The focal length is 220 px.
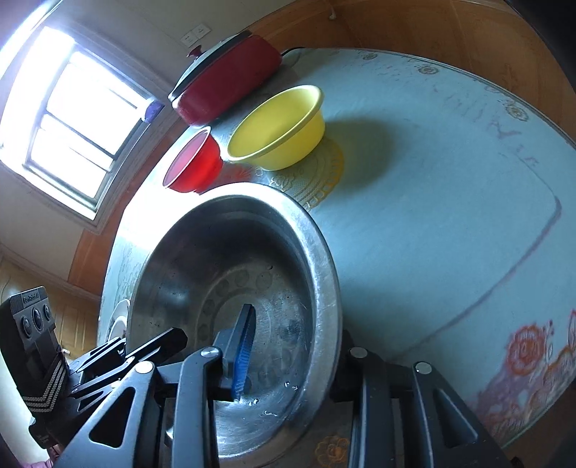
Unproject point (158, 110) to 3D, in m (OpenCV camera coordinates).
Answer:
(-0.797, -0.897, 1.040)

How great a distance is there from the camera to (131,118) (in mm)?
1078

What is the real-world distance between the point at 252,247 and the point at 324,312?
0.094 meters

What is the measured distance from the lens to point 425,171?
0.129 m

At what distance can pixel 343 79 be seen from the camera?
0.794 ft

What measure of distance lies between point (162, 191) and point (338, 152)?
0.466 metres

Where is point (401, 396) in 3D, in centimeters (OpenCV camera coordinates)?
(4.7, 5.7, 6.4)

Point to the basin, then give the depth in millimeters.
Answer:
[216,274], 179 millimeters

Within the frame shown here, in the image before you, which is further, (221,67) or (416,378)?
(221,67)

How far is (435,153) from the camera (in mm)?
127

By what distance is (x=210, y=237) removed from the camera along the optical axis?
0.165 m

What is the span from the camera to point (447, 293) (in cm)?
9.6

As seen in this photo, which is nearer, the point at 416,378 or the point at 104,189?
the point at 416,378

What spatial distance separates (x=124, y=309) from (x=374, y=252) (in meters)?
0.313

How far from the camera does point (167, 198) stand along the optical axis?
17.11 inches

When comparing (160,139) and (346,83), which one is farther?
(160,139)

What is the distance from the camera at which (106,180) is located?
1317 mm

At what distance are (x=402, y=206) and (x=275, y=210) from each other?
0.288ft
